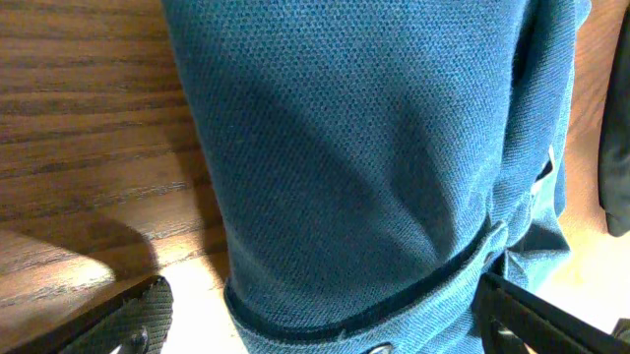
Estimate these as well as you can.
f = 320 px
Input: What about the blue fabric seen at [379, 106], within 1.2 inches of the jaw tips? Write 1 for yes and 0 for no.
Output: 0
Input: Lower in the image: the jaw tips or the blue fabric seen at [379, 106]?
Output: the jaw tips
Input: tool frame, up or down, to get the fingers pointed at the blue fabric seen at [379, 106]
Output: up
